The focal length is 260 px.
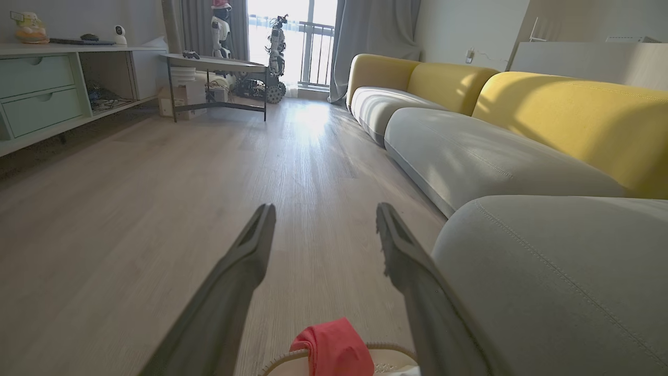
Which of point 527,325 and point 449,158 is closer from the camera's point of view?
point 527,325

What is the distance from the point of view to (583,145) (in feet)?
3.431

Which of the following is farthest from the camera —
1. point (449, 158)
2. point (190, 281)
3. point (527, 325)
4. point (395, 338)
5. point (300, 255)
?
point (449, 158)

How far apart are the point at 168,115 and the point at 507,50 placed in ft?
8.762

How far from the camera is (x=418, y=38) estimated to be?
3.443 metres

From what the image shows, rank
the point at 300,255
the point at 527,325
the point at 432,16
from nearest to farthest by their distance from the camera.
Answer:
the point at 527,325 → the point at 300,255 → the point at 432,16

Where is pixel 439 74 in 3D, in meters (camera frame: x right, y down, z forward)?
(0.945, -0.934, 2.254)

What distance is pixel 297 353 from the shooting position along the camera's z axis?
40.4cm

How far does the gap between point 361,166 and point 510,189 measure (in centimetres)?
88.2

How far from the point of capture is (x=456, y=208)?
1010mm

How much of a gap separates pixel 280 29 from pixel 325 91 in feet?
3.276

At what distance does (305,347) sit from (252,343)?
8.20 inches

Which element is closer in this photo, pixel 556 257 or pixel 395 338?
pixel 556 257

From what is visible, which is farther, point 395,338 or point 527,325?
point 395,338

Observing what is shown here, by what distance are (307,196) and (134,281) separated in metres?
0.690

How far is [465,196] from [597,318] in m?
0.658

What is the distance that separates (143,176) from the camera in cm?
118.1

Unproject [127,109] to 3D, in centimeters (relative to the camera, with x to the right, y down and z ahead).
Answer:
(-173.9, -59.9, 214.4)

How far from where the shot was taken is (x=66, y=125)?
3.930 feet

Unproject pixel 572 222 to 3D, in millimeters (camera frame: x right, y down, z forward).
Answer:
(470, 82, 485)

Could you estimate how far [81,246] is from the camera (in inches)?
29.67

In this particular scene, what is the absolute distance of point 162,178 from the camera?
1.182m

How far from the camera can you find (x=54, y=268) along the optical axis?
0.669 meters
